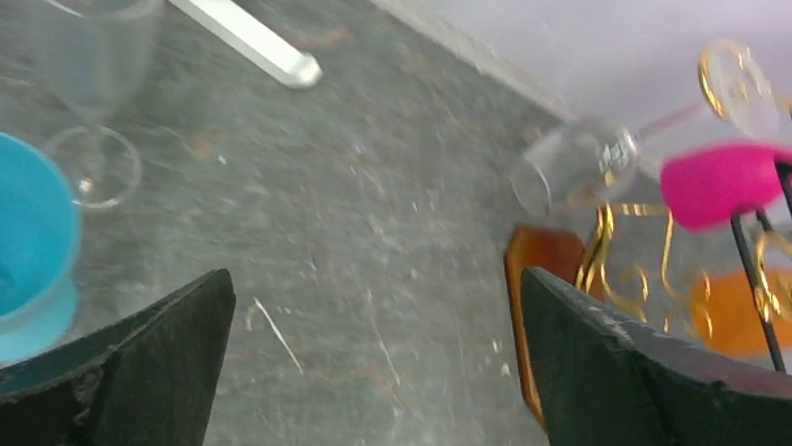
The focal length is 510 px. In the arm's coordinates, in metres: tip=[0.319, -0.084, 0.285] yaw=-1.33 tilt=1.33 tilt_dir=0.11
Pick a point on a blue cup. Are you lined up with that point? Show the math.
Blue cup: pixel (17, 217)
Spot straight below the gripper: (198, 375)
Error right in the image ≈ -0.119 m
Error up in the image ≈ 0.064 m
Image right, in the arm's axes = (cos(yaw), sin(yaw)) = (cos(-1.33), sin(-1.33)) = (0.238, -0.971)
Image up, in the arm's axes = (-sin(yaw), cos(yaw)) = (0.971, 0.238)
Move = error right × image right + error up × image up = -0.119 × (0.238, -0.971) + 0.064 × (0.971, 0.238) = (0.034, 0.131) m
Goal = tip + move = (0.319, -0.084) + (0.034, 0.131) = (0.353, 0.047) m
Length of the move = √(0.034² + 0.131²) = 0.135 m
Lined up (within 0.02 m)? 0.135 ≥ 0.02, so no
